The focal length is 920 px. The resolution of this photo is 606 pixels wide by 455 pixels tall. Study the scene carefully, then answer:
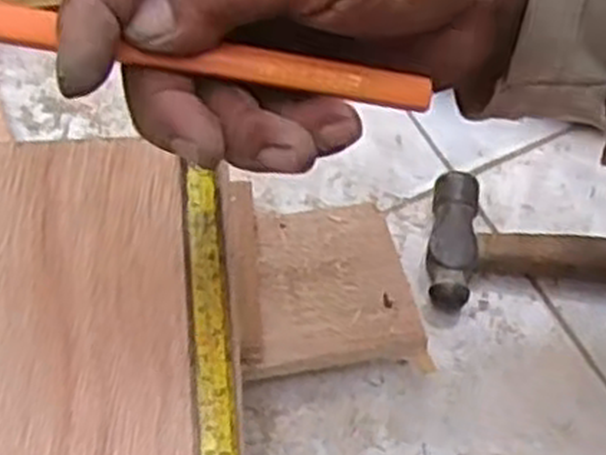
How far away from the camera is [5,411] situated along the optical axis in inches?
13.72

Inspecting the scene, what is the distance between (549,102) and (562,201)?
0.22 m

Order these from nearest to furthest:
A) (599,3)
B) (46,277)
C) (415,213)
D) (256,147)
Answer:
(256,147) → (599,3) → (46,277) → (415,213)

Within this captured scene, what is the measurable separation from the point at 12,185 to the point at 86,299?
6.5 cm

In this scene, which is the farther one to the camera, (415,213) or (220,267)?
(415,213)

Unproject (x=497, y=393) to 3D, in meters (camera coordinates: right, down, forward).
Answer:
(0.102, 0.087, 0.481)

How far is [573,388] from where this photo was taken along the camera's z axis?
486mm

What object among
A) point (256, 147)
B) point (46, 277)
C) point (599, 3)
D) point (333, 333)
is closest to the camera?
point (256, 147)

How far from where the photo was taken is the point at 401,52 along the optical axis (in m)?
0.29

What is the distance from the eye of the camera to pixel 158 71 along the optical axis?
10.83 inches

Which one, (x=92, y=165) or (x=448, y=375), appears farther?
(x=448, y=375)

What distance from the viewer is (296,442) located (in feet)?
1.52

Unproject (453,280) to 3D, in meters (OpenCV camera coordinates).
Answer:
(0.080, 0.029, 0.493)

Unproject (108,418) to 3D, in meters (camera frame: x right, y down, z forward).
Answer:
(-0.075, 0.074, 0.351)

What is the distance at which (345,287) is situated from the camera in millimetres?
482

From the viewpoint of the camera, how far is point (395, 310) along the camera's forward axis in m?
0.47

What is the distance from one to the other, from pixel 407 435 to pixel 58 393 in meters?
0.19

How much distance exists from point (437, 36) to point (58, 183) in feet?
0.62

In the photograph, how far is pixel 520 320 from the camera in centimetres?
50.6

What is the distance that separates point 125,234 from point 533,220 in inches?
10.07

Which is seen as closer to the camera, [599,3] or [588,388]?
[599,3]

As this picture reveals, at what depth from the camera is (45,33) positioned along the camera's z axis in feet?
0.86

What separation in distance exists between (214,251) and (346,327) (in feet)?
0.36
